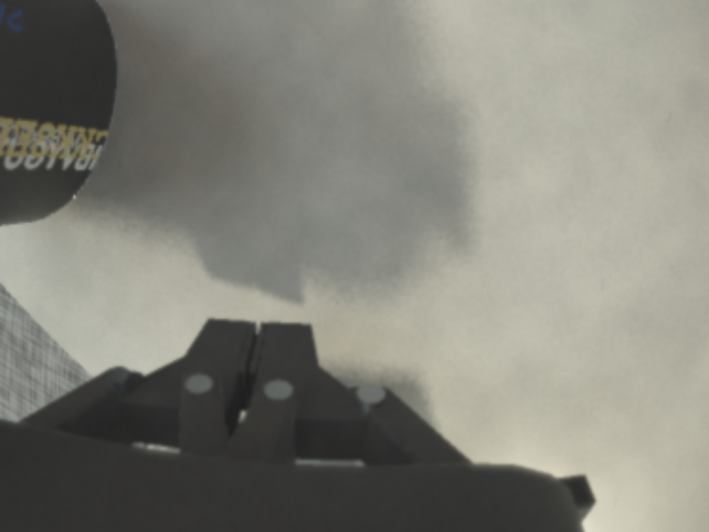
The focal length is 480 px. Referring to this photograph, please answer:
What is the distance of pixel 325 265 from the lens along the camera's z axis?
0.362 feet

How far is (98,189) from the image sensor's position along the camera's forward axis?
0.117 metres

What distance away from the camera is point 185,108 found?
0.110m

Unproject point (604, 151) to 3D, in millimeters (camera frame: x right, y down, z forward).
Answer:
(56, -24, 96)

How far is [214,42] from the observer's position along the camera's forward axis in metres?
0.106

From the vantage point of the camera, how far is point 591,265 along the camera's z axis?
10.1 centimetres

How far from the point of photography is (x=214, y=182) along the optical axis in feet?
0.366

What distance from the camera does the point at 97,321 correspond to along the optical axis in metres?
0.124

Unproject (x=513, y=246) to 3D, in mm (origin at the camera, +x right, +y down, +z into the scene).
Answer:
(35, -4, 103)

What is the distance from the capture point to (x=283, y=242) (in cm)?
11.1

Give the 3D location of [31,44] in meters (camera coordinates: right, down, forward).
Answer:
(-0.066, -0.044, 0.075)

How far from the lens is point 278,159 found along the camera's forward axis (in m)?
0.108
